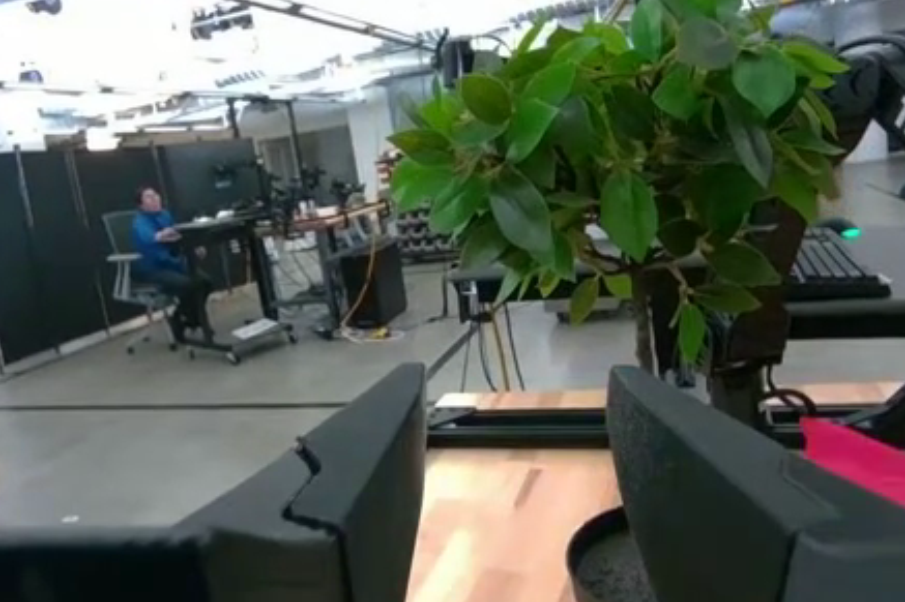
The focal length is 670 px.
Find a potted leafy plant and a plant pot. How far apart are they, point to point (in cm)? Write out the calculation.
Potted leafy plant: pixel (643, 127), depth ≈ 30.8 cm
Plant pot: pixel (609, 582), depth ≈ 44.9 cm
Difference in the image plane ≈ 27.5 cm
Depth difference = 44.9 - 30.8 = 14.1 cm
Distance = sqrt(difference in the image plane^2 + depth difference^2) = sqrt(27.5^2 + 14.1^2) = 30.9 cm
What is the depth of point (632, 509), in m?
0.09
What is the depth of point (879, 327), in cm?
111.1
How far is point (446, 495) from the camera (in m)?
0.81
